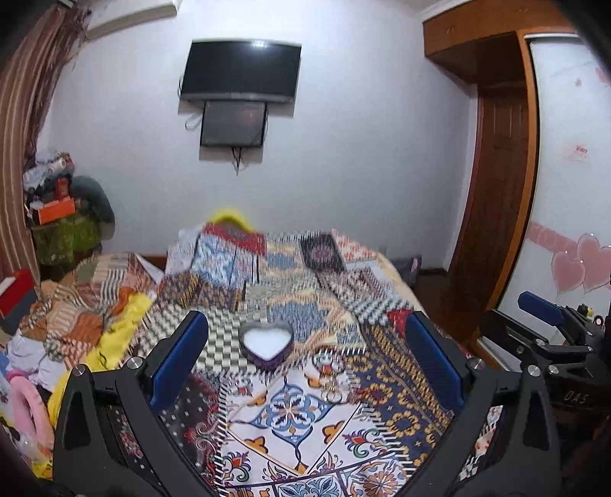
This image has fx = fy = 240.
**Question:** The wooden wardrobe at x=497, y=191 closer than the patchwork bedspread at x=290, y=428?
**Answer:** no

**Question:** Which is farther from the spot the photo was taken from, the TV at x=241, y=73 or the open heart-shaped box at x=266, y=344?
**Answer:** the TV

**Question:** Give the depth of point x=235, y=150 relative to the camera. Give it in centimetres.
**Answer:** about 135.1 centimetres

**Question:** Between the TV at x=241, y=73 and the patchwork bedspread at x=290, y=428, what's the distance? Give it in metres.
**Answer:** about 1.593 metres

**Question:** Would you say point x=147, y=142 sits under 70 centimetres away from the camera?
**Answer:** no

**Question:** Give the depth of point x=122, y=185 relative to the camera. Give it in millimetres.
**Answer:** about 1205 millimetres

